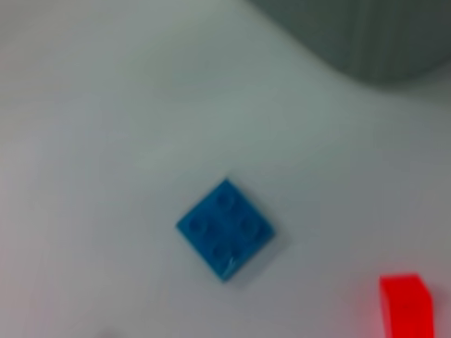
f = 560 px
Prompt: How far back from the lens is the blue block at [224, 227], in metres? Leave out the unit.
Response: 0.250

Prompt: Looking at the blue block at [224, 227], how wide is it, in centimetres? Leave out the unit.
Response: 3.1

